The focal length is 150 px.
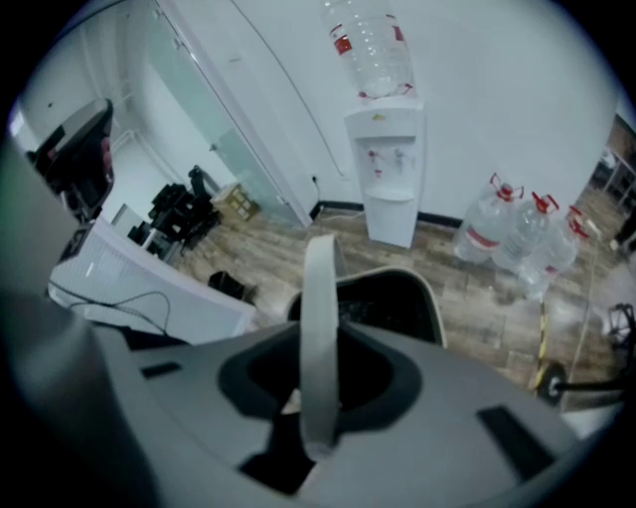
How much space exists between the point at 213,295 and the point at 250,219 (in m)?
1.40

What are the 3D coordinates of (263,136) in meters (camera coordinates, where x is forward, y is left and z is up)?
(0.809, 0.373, 0.757)

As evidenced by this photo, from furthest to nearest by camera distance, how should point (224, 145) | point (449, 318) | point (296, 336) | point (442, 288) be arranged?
point (224, 145)
point (442, 288)
point (449, 318)
point (296, 336)

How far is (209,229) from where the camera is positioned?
2459 millimetres

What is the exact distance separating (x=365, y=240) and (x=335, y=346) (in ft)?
3.49

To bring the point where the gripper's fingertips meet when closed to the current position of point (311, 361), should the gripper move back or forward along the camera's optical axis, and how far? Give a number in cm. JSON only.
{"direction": "back", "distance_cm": 2.3}

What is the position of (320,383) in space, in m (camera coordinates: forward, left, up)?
(0.075, 0.000, -0.082)

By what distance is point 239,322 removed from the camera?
99.7 centimetres

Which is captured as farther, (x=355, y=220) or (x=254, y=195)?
(x=254, y=195)

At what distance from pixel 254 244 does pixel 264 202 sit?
0.49 meters

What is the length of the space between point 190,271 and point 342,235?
8.063 ft

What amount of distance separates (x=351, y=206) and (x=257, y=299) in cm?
112.8

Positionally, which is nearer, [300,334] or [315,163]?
[300,334]

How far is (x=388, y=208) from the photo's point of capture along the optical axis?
0.73 metres

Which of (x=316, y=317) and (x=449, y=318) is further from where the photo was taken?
(x=449, y=318)

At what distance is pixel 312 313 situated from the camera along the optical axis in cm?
9.9

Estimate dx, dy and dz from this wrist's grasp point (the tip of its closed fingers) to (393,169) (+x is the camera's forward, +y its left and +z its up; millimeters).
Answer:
(451, -316, 405)

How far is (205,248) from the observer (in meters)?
2.12

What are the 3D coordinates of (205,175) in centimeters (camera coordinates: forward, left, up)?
(226.2, 219.8, 145.7)

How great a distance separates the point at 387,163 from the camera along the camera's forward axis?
0.55m

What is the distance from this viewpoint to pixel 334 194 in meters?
1.25

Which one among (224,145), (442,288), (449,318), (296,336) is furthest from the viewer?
(224,145)

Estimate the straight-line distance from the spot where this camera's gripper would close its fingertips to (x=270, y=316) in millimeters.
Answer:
1097

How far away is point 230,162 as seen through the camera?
3.991 feet

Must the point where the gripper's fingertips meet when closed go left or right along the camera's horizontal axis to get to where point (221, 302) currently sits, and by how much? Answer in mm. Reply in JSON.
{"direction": "left", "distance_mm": 643}

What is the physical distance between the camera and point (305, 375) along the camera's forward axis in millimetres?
79

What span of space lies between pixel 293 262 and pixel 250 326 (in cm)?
63.2
